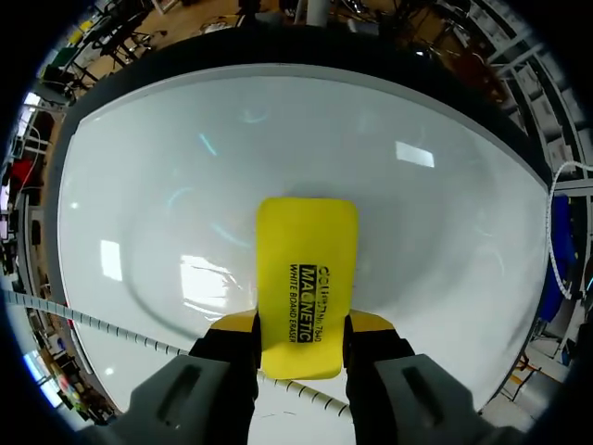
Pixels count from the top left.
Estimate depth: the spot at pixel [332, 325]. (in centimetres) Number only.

8.6

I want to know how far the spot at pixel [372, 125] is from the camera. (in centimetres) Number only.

11.7

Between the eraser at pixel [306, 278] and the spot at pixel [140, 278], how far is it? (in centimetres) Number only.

13.8

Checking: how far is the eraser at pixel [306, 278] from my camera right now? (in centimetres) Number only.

8.7

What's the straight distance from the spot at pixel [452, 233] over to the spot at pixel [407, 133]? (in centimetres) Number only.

8.5

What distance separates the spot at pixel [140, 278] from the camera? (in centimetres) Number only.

11.5

